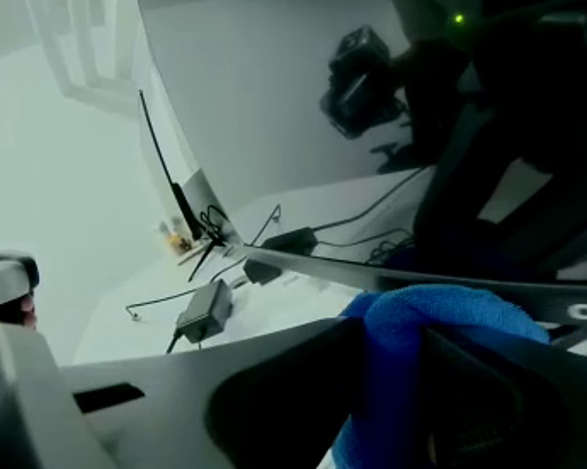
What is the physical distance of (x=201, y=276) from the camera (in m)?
0.755

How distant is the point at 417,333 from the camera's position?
8.8 centimetres

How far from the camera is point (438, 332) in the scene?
0.080 meters

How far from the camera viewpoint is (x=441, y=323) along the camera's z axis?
83 mm

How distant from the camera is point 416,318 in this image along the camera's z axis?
0.290ft

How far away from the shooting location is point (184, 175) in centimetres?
132.8
